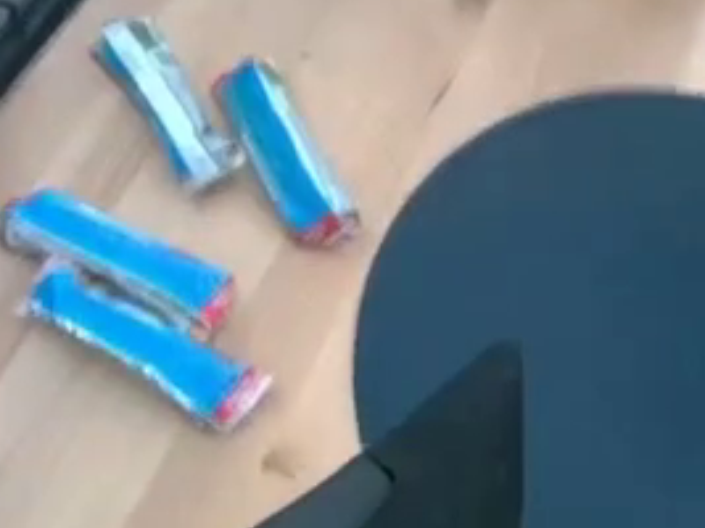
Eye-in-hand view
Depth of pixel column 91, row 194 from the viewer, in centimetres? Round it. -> 53 cm
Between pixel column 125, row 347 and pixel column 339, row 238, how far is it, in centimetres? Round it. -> 13 cm
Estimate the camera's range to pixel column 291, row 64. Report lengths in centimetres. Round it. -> 57 cm
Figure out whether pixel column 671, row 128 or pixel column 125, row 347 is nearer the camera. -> Pixel column 125, row 347
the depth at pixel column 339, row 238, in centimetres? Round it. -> 51 cm
